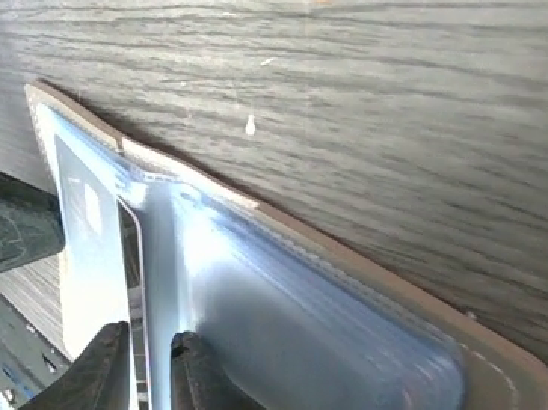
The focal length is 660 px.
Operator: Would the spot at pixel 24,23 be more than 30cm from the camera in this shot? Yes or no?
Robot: No
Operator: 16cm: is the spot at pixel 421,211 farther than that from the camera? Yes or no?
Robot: No
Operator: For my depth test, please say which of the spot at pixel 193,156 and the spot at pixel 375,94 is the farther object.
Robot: The spot at pixel 193,156
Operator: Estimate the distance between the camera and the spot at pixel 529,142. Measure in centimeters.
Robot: 8.2cm
